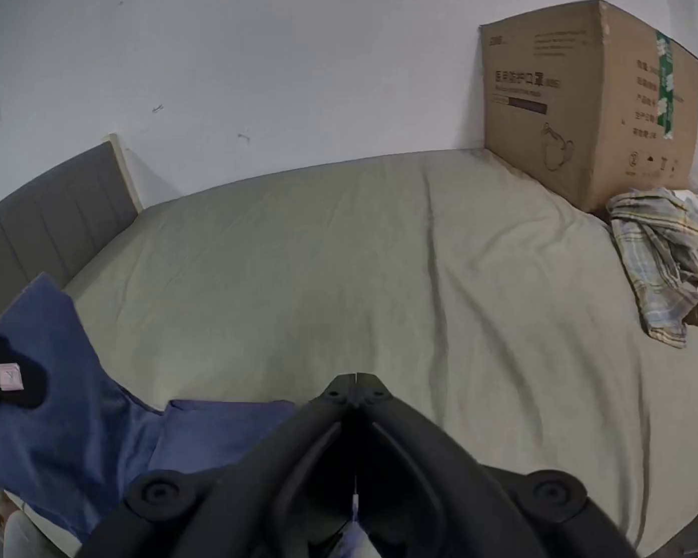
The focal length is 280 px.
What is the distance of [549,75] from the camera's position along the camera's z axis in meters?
0.469

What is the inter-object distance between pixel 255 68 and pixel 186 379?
3.223ft

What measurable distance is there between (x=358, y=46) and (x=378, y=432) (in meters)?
1.068

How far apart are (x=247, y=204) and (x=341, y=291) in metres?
0.523

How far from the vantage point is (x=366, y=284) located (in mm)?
417

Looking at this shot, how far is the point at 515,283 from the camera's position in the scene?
363 millimetres

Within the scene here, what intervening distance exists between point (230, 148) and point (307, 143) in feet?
0.991

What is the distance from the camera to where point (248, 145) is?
3.113ft

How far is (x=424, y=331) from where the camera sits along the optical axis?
12.96 inches

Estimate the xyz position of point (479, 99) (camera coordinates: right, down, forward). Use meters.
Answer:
(0.494, -0.673, 0.855)

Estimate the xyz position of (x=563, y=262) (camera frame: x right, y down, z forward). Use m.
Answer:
(0.349, -0.022, 0.377)

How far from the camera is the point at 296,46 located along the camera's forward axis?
0.737 m

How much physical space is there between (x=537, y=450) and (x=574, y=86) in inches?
27.78

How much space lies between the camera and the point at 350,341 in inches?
13.28

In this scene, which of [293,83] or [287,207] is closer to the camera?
[287,207]

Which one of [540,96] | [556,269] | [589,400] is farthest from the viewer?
[540,96]

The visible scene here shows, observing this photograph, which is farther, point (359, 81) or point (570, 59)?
point (359, 81)

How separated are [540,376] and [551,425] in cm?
5.8

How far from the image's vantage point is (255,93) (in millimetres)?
833

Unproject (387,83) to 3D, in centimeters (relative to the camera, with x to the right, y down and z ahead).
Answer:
(13.2, -68.2, 83.1)

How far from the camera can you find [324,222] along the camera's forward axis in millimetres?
597

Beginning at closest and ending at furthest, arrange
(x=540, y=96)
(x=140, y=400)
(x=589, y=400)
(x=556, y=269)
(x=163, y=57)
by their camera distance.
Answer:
1. (x=589, y=400)
2. (x=140, y=400)
3. (x=556, y=269)
4. (x=540, y=96)
5. (x=163, y=57)

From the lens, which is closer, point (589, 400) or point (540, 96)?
point (589, 400)
